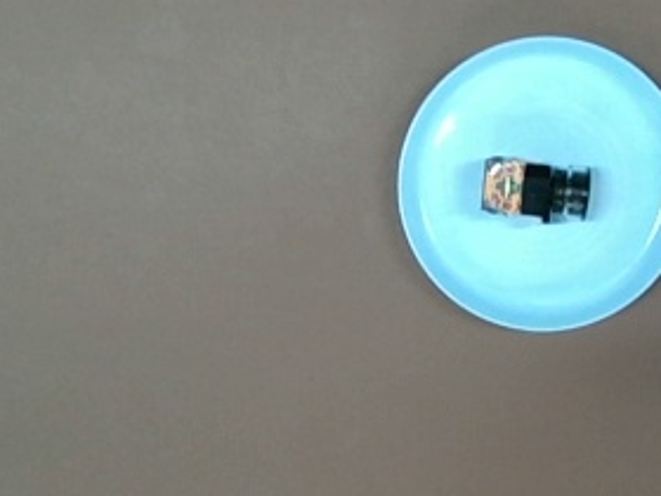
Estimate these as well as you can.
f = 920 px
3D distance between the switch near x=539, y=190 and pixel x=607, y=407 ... 16 cm
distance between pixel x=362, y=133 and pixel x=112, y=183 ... 17 cm
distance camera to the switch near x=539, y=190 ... 56 cm
